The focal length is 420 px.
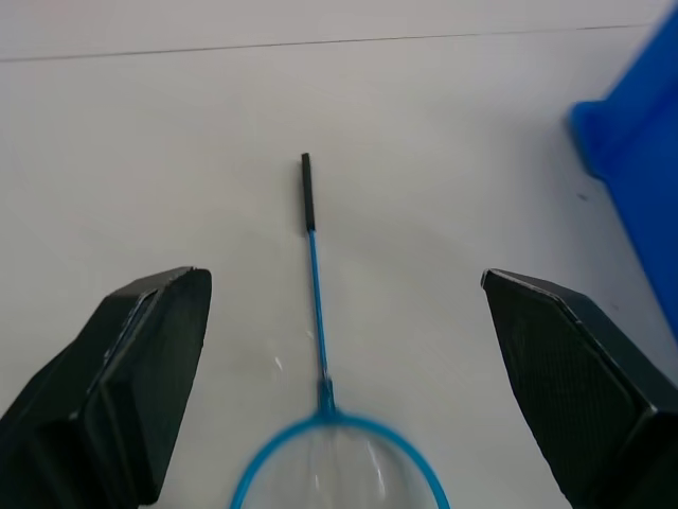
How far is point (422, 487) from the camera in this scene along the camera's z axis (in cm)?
13.5

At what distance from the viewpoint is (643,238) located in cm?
19.3

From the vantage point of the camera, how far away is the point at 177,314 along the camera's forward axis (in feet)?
0.256

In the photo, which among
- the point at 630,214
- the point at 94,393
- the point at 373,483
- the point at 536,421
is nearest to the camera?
the point at 94,393

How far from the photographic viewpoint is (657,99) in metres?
0.180

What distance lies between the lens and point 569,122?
22.7cm

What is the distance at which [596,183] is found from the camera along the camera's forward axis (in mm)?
212

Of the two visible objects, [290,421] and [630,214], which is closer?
[290,421]

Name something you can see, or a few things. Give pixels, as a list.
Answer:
- net (320,351)

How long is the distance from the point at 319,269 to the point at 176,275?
0.095 m

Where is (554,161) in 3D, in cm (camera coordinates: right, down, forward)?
(11.3, -4.8, 21.6)

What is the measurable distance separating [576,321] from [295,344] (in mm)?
108

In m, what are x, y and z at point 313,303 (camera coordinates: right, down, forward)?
(-0.010, 0.019, 0.166)

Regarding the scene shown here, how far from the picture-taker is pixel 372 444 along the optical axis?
0.142 metres

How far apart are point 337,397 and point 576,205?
5.97 inches

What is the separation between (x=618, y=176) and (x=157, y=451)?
230 millimetres

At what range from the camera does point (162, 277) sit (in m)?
0.080

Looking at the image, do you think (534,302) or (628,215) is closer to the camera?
(534,302)
